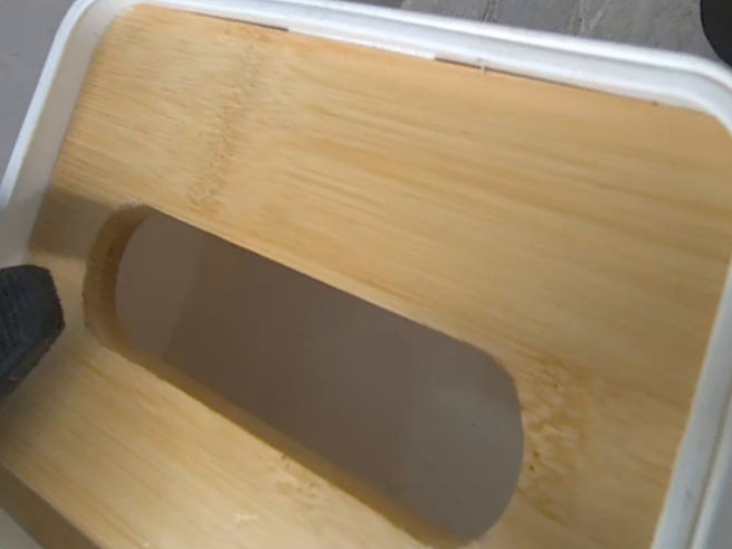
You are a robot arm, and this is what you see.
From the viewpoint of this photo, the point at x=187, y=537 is 0.179 m away.
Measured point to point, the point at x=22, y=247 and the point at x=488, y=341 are 0.142 m apart.
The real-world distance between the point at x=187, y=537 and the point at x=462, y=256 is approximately 0.085 m.
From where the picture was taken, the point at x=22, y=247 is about 0.225 m away.
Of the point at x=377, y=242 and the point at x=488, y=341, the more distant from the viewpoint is the point at x=377, y=242.
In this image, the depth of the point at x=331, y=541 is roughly 0.155 m.
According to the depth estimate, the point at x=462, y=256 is 0.147 m from the camera.
